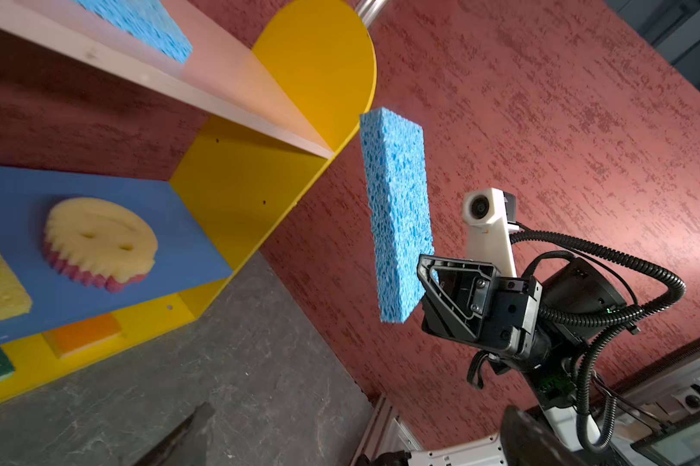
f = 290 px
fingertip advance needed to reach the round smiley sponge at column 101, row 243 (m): 0.239
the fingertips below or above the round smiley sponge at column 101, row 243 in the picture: below
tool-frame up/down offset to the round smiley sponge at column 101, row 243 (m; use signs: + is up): -0.045
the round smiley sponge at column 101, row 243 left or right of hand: left
